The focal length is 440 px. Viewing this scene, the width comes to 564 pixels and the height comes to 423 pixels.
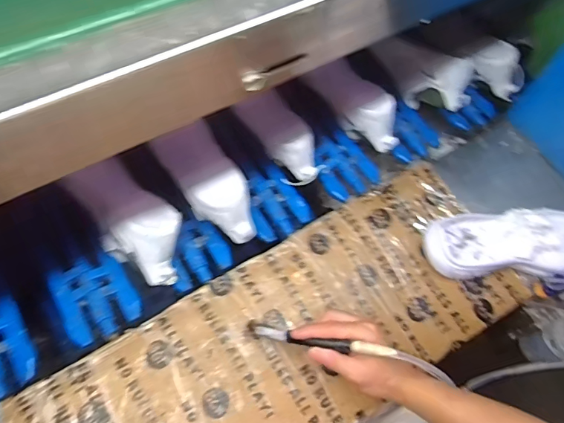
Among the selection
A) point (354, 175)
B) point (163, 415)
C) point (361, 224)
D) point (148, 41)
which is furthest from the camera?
point (354, 175)

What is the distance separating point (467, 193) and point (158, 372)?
1.752 ft

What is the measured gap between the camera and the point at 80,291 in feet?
2.093

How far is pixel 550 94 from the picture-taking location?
2.551ft

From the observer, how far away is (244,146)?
2.340 ft

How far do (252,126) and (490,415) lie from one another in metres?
0.508

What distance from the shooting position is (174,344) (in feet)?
1.874

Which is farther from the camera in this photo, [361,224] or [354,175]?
[354,175]

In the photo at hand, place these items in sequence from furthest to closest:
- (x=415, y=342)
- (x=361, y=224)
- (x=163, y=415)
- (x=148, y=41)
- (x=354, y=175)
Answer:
(x=354, y=175) > (x=361, y=224) > (x=415, y=342) > (x=163, y=415) > (x=148, y=41)

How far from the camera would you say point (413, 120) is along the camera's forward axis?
31.48 inches

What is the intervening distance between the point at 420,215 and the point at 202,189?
0.334 metres

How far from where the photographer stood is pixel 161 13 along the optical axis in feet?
0.991

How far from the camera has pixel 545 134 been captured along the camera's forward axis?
0.838 metres

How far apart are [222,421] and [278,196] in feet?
1.059

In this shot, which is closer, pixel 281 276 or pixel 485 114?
pixel 281 276

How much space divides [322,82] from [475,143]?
11.22 inches

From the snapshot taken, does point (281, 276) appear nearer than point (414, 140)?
Yes

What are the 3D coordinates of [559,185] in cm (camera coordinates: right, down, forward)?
(47.4, -4.5, 72.5)

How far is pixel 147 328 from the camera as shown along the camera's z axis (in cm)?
58.3

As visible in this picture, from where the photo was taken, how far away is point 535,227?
631mm

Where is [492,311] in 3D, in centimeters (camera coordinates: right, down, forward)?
(30.2, 14.2, 62.3)

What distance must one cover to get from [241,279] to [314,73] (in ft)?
1.282

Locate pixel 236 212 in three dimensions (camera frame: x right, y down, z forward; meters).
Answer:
(-0.061, 0.000, 0.621)
